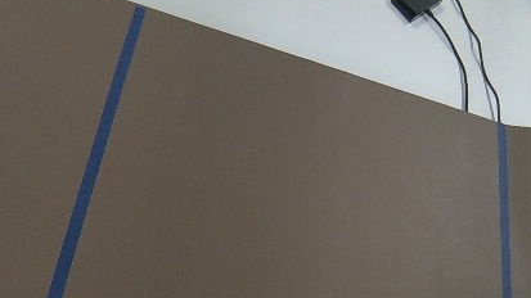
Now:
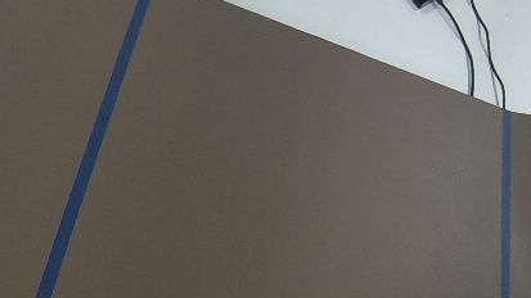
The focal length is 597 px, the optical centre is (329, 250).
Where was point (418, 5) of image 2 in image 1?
[409, 19]
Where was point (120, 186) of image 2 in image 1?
[116, 223]
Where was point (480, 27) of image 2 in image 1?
[471, 38]
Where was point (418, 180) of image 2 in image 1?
[415, 199]
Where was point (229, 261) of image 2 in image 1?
[228, 292]
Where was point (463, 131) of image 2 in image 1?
[459, 147]
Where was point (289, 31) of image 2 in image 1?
[280, 55]
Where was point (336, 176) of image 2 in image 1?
[332, 200]
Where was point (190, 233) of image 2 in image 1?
[188, 266]
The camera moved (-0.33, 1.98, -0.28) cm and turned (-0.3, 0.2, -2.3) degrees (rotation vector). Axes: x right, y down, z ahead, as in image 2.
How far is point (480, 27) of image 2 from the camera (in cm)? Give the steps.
In image 1: (471, 38)
Lens distortion: small
Corrected for the turn = (471, 38) rotated by (0.3, -0.2, 2.3) degrees = (478, 40)
Disparity in y = 40 - 27 = 13 px
Pixels from centre = 40 - 250 = -210 px
Depth = (focal length * move down - pixels from centre * move ahead) / disparity = (597 * 1.98 - (-210) * (-0.28)) / 13 = (1182.06 - 58.8) / 13 = 1123.26 / 13 = 86.4 cm
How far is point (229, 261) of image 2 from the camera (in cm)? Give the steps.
In image 1: (228, 292)
Lens distortion: small
Corrected for the turn = (228, 292) rotated by (0.3, -0.2, 2.3) degrees = (224, 285)
Disparity in y = 285 - 261 = 24 px
Pixels from centre = 285 - 250 = 35 px
Depth = (focal length * move down - pixels from centre * move ahead) / disparity = (597 * 1.98 - 35 * (-0.28)) / 24 = (1182.06 - (-9.8)) / 24 = 1191.86 / 24 = 49.7 cm
